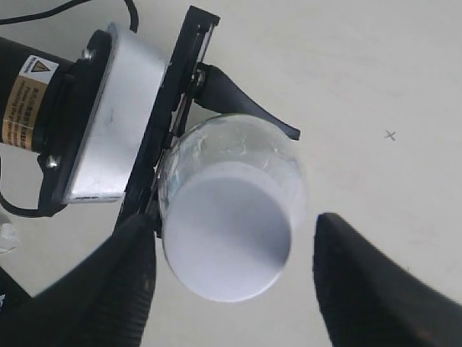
What does the cap measure across? Roughly is fine.
approx. 39 millimeters
